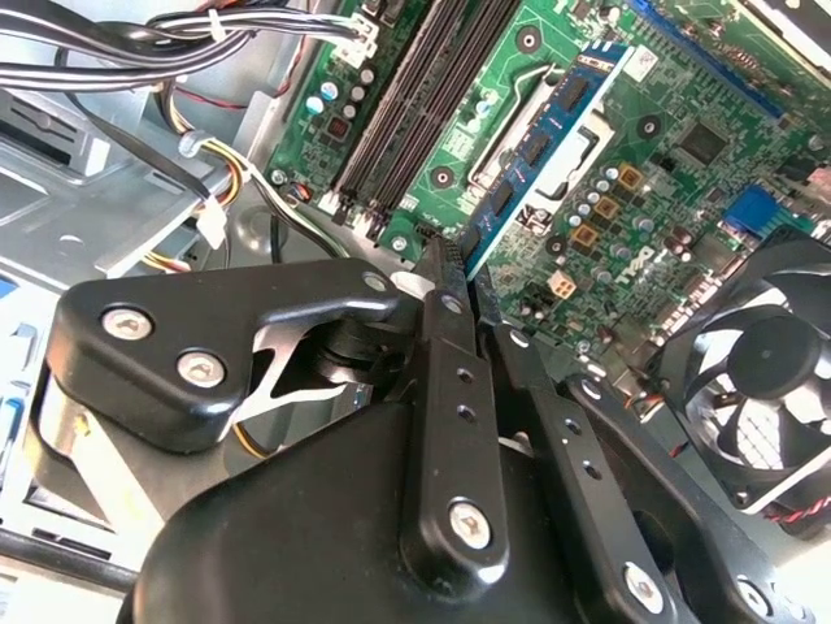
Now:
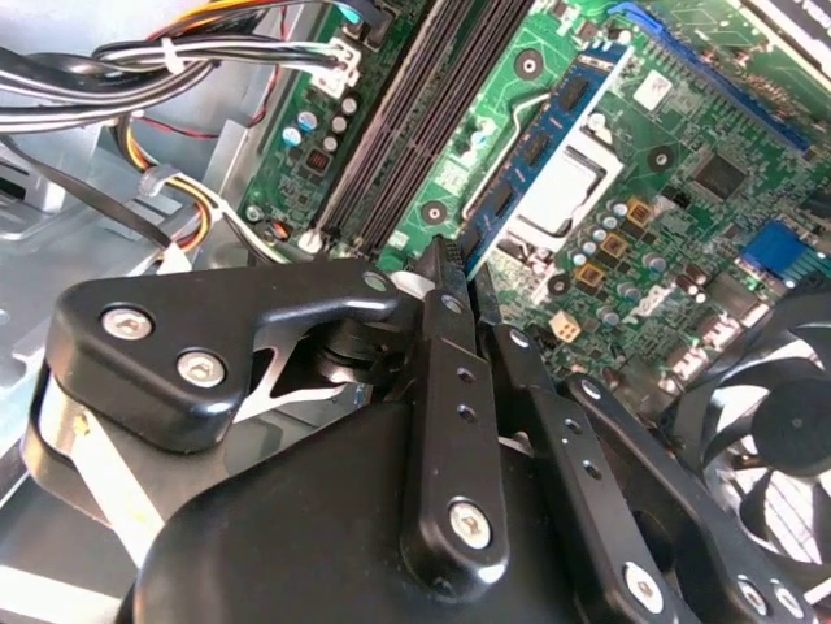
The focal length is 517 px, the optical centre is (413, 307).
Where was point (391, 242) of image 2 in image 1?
[402, 205]
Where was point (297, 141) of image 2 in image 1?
[320, 109]
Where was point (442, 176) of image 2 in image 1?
[449, 143]
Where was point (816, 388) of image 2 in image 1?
[782, 322]
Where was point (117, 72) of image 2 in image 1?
[167, 39]
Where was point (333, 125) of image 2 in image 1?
[352, 94]
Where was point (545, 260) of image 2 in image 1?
[544, 222]
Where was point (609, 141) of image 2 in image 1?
[601, 110]
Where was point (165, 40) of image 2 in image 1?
[211, 11]
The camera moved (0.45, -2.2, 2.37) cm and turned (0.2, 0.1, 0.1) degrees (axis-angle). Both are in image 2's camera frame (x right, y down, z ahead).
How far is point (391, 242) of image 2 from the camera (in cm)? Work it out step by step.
In image 1: (402, 205)
Lens distortion: small
With the camera's turn undone = (402, 205) rotated by (-0.2, -0.1, -0.1) degrees = (401, 207)
Parallax in y = 207 - 242 = -35 px
Pixels from centre = 207 - 307 = -100 px
Depth = (focal length × move down - pixels from centre × move ahead) / parallax = (517 × (-2.2) - (-100) × 2.37) / (-35) = (-1137.4 - (-237)) / (-35) = -900.4 / (-35) = 25.7 cm
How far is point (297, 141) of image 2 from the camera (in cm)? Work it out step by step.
In image 1: (320, 109)
Lens distortion: small
With the camera's turn undone = (320, 109) rotated by (-0.2, -0.1, -0.1) degrees = (319, 111)
Parallax in y = 111 - 141 = -30 px
Pixels from centre = 111 - 307 = -196 px
Depth = (focal length × move down - pixels from centre × move ahead) / parallax = (517 × (-2.2) - (-196) × 2.37) / (-30) = (-1137.4 - (-464.52)) / (-30) = -672.88 / (-30) = 22.4 cm
